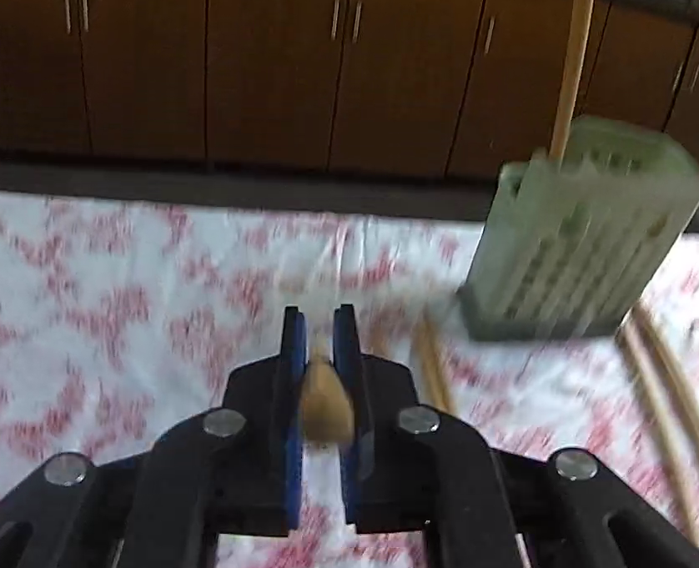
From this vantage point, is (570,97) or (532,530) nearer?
(532,530)

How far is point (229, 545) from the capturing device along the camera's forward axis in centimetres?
22.2

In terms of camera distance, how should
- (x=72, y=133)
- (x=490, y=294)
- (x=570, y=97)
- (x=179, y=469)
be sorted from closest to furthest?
(x=179, y=469)
(x=570, y=97)
(x=490, y=294)
(x=72, y=133)

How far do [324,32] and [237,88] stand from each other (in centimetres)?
29.7

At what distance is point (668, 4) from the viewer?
4.071ft

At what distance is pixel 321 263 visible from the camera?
381 millimetres

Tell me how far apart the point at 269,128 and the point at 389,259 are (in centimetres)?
116.3

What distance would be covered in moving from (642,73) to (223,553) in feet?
5.69

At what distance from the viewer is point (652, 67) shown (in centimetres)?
135.8

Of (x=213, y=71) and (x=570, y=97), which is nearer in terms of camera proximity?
(x=570, y=97)

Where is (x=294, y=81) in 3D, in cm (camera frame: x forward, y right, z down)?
(134.4, -15.3, -56.2)

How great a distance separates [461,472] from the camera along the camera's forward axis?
0.07 metres

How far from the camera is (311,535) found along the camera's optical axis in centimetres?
23.3

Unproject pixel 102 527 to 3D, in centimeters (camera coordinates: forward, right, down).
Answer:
(6.1, -3.4, 3.6)

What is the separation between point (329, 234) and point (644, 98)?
155.0 cm

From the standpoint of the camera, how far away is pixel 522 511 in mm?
69

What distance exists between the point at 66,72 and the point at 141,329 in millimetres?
1331

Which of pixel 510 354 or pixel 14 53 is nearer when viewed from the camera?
pixel 510 354

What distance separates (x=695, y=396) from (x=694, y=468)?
0.218 feet

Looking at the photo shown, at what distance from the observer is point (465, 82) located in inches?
54.56

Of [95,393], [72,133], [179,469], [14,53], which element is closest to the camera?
[179,469]

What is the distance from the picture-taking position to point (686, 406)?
310mm

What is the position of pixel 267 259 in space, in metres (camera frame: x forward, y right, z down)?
(0.376, -0.061, -0.017)
